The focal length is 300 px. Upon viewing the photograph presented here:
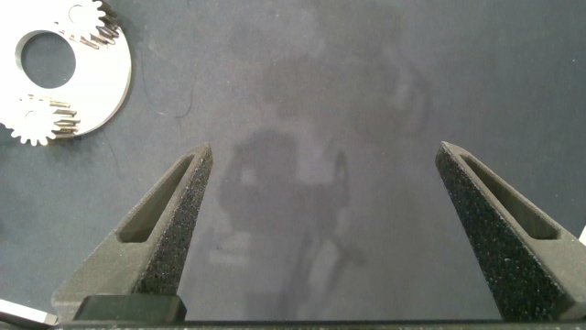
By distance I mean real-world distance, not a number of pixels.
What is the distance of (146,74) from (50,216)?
165 mm

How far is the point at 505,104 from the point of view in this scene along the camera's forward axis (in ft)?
1.027

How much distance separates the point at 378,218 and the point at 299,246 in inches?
3.46

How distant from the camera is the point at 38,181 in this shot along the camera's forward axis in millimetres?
279

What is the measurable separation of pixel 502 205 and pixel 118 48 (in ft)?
1.024

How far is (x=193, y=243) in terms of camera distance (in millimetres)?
299

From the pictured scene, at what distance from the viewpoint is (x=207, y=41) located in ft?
0.917

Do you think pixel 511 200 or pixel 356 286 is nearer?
pixel 511 200

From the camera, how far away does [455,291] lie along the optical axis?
1.089 feet

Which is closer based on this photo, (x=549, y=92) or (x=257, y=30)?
(x=257, y=30)

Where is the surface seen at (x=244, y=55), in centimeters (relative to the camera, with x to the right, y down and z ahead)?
(-5.0, -10.5, 28.4)

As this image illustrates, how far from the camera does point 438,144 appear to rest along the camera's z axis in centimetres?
31.1

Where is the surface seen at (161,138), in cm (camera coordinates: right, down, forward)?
(-13.0, -2.6, 28.5)

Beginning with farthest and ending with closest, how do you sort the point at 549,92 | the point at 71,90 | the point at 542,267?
the point at 549,92 → the point at 71,90 → the point at 542,267

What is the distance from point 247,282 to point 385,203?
0.167 metres

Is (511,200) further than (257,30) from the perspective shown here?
No

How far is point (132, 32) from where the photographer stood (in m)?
0.273

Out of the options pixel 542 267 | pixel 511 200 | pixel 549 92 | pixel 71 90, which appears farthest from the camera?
pixel 549 92

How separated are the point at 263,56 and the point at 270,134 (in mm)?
75

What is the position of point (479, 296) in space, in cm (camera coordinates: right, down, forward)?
(20.7, 14.9, 33.6)

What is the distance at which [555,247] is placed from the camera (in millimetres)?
75

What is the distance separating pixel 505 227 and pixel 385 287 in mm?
269

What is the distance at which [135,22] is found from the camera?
272 millimetres
